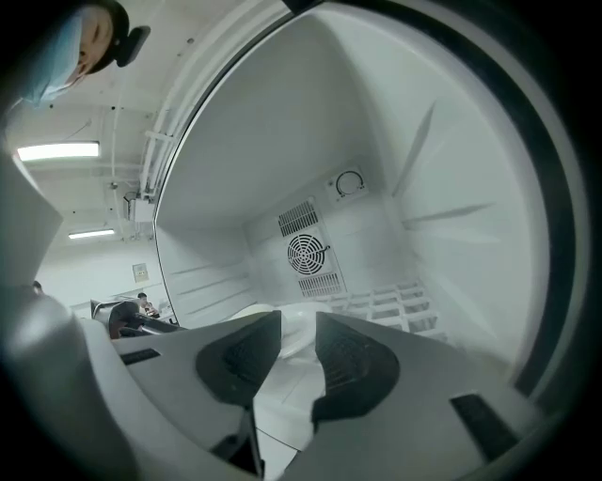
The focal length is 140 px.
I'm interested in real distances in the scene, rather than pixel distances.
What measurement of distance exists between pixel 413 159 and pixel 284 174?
18.5 centimetres

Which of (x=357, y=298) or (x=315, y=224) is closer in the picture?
(x=357, y=298)

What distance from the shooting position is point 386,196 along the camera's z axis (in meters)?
0.190

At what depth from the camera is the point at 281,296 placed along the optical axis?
324mm

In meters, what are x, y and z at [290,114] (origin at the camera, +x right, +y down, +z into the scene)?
(-0.008, -0.126, 0.112)

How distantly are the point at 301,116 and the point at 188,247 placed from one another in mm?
298

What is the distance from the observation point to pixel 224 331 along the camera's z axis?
6.7 centimetres

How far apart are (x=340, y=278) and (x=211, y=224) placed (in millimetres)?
300

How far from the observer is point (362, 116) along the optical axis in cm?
11.3

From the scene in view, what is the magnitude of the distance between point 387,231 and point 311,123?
183 mm

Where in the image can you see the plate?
(247, 311)

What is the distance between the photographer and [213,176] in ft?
0.546

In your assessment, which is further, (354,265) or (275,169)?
(354,265)

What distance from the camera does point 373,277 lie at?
8.56 inches

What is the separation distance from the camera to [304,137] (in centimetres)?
14.9

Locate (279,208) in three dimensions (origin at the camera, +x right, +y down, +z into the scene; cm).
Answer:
(-4.0, -7.2, 29.9)

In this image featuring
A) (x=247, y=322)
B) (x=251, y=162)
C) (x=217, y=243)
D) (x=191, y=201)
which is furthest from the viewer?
(x=217, y=243)

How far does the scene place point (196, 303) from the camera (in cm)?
22.7
